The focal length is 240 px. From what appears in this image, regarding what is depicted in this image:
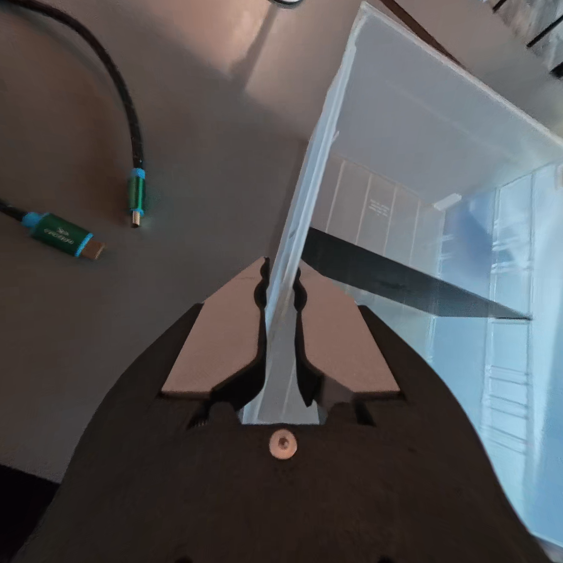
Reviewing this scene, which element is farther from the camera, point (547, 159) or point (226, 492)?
point (547, 159)

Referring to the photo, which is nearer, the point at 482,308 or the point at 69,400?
the point at 69,400

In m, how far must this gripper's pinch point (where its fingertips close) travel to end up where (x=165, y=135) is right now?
0.156

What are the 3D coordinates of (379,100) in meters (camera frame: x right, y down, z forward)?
(0.082, -0.151, 0.197)

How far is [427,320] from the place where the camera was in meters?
0.253

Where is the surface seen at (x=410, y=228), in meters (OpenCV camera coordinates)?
(0.144, -0.059, 0.264)

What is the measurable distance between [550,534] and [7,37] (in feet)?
1.688

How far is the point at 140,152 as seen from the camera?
18.0cm

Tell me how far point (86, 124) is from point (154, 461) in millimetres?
245

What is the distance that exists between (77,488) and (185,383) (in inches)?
1.05

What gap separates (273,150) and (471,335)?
0.853ft

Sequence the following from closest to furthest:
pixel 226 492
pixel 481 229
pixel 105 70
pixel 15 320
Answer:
1. pixel 226 492
2. pixel 15 320
3. pixel 105 70
4. pixel 481 229

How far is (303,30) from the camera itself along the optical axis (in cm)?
26.1

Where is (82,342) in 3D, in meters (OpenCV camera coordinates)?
(-0.139, 0.043, 0.165)

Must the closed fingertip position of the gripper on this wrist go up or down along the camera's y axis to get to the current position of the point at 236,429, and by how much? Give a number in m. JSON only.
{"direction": "down", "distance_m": 0.046}

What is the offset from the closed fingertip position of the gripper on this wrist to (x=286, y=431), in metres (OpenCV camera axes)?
(0.002, 0.047, -0.101)

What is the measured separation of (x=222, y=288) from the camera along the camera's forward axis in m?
0.105

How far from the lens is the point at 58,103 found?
0.181 meters

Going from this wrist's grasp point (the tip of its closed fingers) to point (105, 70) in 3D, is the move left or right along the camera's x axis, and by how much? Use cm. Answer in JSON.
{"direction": "left", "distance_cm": 14.4}

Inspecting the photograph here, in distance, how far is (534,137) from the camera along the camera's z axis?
19.2 centimetres

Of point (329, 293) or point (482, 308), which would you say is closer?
point (329, 293)

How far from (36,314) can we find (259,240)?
0.167 m

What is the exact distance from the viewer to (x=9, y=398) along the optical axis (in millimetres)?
150

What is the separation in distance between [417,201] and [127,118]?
11.68 inches

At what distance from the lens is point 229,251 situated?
0.204 meters

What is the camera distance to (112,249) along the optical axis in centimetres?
17.8

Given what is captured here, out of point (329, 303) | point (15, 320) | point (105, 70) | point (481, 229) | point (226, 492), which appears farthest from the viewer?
point (481, 229)
